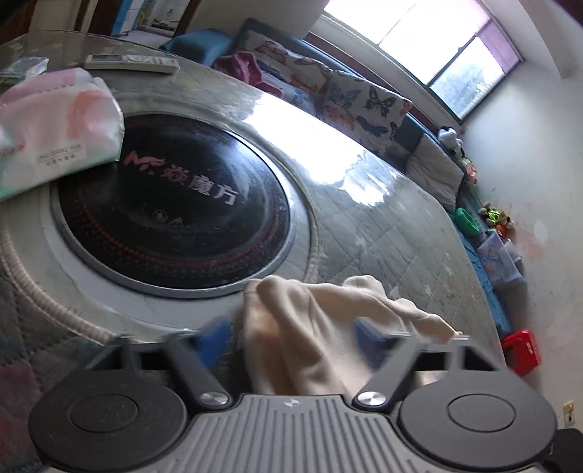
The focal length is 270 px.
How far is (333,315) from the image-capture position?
0.603ft

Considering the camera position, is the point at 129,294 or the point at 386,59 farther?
the point at 386,59

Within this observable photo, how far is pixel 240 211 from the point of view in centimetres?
24.3

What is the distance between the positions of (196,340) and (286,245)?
15.9 centimetres

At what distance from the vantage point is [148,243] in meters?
0.17

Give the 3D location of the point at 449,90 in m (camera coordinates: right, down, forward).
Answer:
(1.755, -1.859, 2.228)

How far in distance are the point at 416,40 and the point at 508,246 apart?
214.0cm

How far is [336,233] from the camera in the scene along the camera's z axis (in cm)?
29.5

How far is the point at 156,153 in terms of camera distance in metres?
0.23

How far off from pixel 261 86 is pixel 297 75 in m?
0.42

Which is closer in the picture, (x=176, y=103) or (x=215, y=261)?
(x=215, y=261)

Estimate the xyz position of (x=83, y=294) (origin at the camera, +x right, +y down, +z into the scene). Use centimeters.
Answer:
(-12.8, 2.3, 12.8)

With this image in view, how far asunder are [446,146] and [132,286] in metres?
2.54

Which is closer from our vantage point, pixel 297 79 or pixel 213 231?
pixel 213 231

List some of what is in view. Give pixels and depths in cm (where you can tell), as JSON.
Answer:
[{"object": "cream garment", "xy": [310, 328]}, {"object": "red stool", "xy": [521, 349]}, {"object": "remote", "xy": [131, 62], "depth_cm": 27.0}, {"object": "round black cooktop", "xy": [175, 204], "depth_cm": 20.7}, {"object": "quilted table", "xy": [383, 237], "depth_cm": 35.4}, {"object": "pink tissue pack", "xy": [55, 135]}]

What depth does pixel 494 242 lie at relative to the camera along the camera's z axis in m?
1.67

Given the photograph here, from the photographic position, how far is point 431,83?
7.182ft

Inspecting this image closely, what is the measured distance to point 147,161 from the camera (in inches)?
8.45
